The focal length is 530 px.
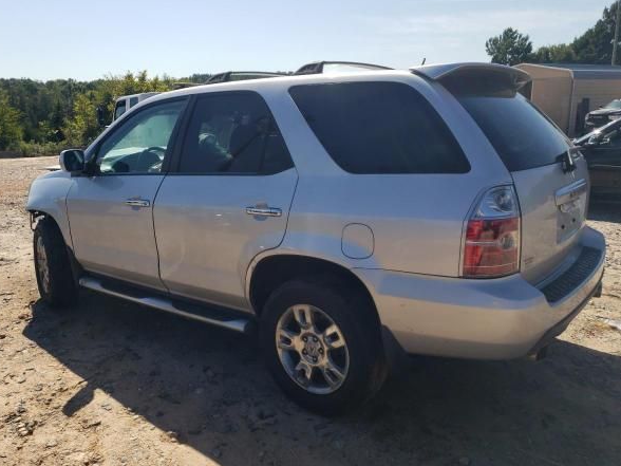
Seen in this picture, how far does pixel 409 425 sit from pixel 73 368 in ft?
7.78

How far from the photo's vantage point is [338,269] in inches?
112

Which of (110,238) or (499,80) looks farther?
(110,238)

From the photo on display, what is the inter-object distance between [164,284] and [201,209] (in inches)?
30.2

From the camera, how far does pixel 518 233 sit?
8.07 ft

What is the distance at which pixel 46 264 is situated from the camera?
4.59 m

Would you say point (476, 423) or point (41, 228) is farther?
point (41, 228)

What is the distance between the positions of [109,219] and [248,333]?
1488mm

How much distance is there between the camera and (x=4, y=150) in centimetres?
3128

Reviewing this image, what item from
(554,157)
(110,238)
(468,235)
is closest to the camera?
(468,235)

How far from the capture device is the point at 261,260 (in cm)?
307

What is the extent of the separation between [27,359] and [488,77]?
369 cm

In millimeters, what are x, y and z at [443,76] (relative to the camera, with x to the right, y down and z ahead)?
(679, -801, 2704)

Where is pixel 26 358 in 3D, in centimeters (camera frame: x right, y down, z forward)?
(-210, 93, 390)

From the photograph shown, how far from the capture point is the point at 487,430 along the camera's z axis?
2900 mm

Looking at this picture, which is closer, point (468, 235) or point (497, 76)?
point (468, 235)

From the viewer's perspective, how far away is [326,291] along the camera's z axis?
9.22 ft

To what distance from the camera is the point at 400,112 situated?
2700mm

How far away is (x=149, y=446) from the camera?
2855 millimetres

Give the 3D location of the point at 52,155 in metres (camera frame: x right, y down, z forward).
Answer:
(-14.23, -4.25, 28.98)

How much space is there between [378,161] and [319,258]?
59cm

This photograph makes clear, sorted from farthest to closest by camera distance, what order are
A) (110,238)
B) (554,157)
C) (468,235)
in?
(110,238), (554,157), (468,235)

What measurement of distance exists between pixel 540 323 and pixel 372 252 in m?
0.85
